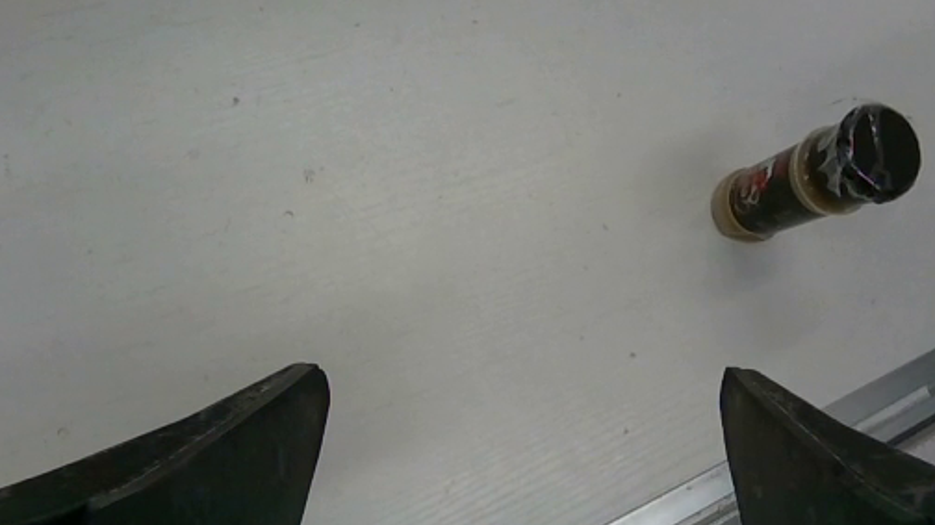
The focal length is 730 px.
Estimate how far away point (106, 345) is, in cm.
29.4
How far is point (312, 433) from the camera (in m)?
0.143
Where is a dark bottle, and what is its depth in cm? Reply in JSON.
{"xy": [859, 162], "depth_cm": 29.1}
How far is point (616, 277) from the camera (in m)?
0.367
